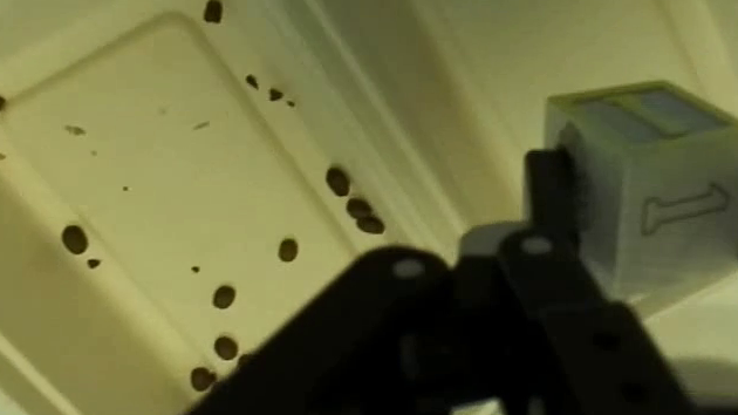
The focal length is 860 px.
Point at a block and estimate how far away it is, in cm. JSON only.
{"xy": [661, 185], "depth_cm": 15.6}
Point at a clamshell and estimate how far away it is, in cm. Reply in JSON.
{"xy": [326, 75], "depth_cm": 28.6}
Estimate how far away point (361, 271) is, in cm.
11.8
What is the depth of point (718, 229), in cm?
16.3
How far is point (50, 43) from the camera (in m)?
0.305
